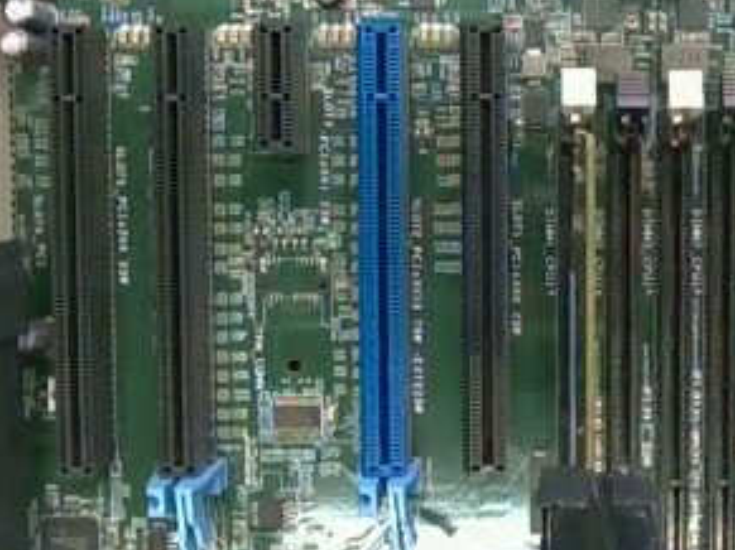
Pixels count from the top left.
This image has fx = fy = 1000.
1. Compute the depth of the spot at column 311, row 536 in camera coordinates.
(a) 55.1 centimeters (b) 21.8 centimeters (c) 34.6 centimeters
(b)
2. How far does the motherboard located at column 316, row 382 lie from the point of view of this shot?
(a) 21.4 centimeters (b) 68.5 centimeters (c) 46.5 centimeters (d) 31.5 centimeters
(a)
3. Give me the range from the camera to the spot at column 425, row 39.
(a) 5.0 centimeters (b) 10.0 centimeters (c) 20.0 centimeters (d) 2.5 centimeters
(c)
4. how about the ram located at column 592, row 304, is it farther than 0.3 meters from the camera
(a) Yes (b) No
(b)
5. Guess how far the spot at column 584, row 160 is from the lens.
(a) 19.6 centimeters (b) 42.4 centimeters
(a)
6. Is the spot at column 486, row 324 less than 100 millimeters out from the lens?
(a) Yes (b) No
(b)
